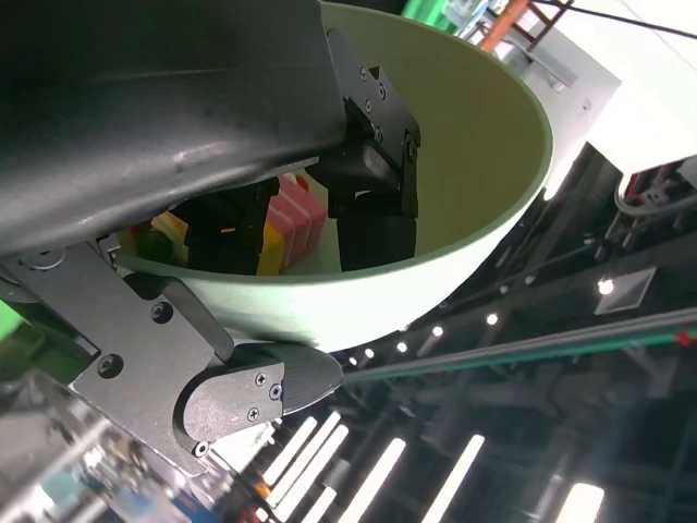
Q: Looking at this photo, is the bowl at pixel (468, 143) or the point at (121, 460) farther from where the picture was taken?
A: point at (121, 460)
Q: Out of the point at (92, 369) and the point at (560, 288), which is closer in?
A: point at (92, 369)
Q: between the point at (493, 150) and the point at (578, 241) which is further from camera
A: point at (578, 241)
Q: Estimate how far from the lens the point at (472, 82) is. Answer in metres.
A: 0.20
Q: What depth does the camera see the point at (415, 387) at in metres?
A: 5.87
